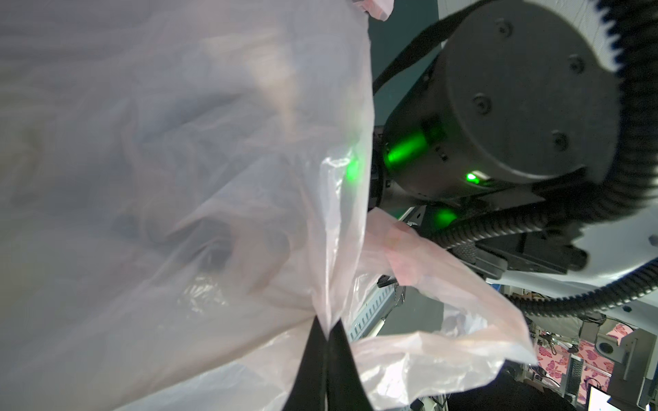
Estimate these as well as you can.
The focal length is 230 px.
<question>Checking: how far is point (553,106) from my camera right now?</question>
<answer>7.7cm.</answer>
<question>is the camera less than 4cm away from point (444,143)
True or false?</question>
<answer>False.</answer>
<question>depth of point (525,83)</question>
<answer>7.7cm.</answer>
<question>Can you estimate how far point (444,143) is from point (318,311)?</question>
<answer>7.8cm.</answer>
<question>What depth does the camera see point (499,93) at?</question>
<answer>7.7cm.</answer>
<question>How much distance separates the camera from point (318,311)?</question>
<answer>9.0cm.</answer>
